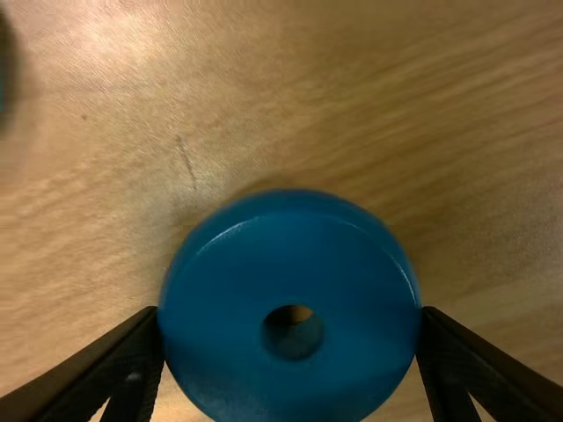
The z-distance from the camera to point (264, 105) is 9.2 cm.
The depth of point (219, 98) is 9.1 cm.
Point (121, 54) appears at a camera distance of 8.8 cm.
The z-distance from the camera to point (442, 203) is 9.8 cm.
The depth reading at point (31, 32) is 8.7 cm.
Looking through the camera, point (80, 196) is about 9.6 cm away.
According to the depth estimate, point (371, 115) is 9.3 cm from the camera.
